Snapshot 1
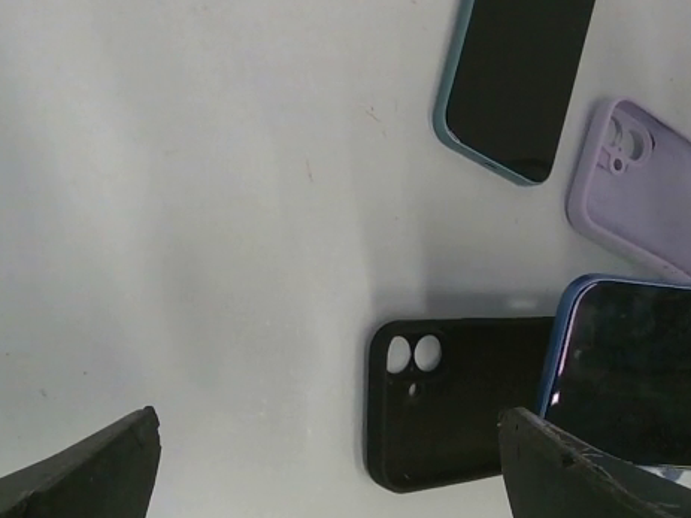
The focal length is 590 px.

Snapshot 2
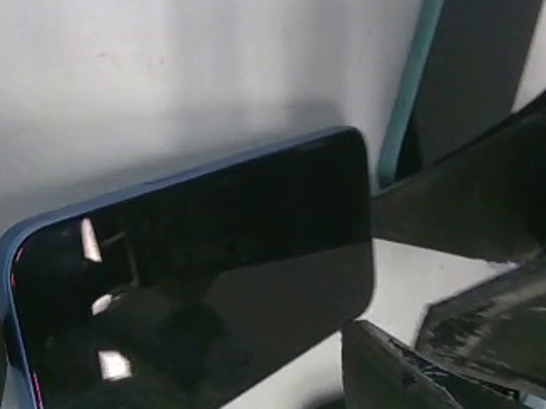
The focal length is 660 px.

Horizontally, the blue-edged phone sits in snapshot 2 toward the left.
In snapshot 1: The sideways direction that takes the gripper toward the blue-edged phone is right.
